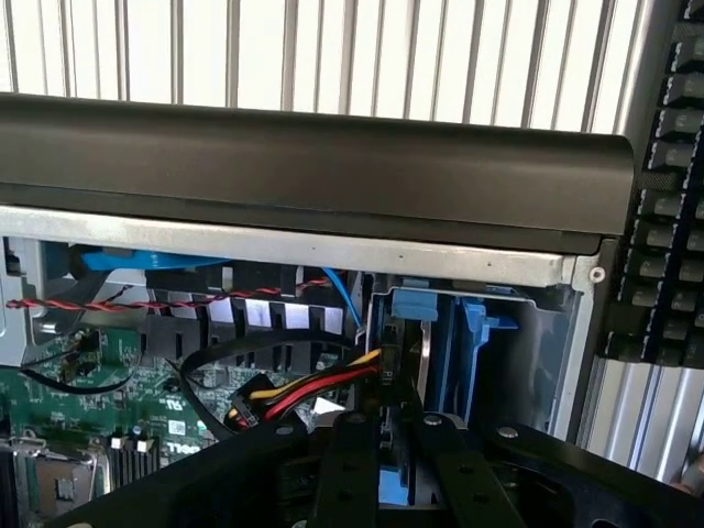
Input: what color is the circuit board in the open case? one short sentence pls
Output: The circuit board is green.
Input: Estimate, in the real 3D scene, the distance from point [256, 292] to the spot located at [424, 352].
Output: Around 85 millimeters
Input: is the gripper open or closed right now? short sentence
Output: The gripper looks closed.
Input: How far into the scene is the spot located at [424, 352], counting from the camera?
Output: Around 165 millimeters
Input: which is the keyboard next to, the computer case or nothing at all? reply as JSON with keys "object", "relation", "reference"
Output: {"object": "keyboard", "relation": "next to", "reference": "computer case"}
